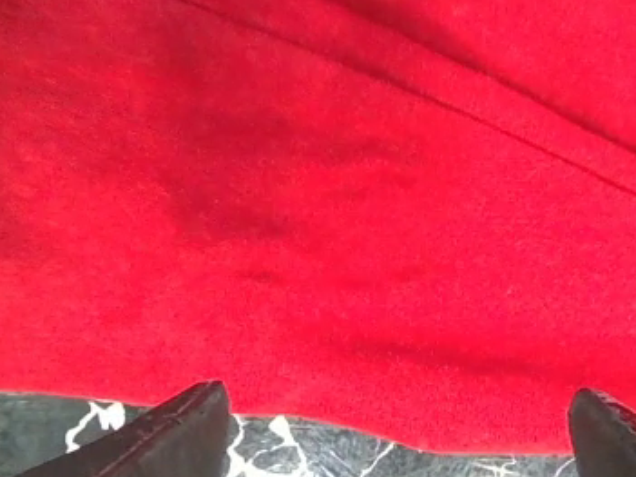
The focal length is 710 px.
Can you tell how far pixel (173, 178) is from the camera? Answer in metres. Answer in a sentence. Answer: Pixel (173, 178) appears at a camera distance of 0.187 m.
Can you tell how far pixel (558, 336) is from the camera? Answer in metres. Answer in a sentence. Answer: Pixel (558, 336) appears at a camera distance of 0.212 m.
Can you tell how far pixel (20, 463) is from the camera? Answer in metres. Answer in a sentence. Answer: Pixel (20, 463) appears at a camera distance of 0.224 m.
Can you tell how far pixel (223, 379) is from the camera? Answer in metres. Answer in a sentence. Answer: Pixel (223, 379) appears at a camera distance of 0.209 m.
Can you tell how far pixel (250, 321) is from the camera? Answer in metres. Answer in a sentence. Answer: Pixel (250, 321) appears at a camera distance of 0.203 m.
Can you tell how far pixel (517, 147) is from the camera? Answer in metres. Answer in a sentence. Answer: Pixel (517, 147) appears at a camera distance of 0.193 m.
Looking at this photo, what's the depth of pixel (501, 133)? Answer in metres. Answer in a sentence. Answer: The depth at pixel (501, 133) is 0.192 m.
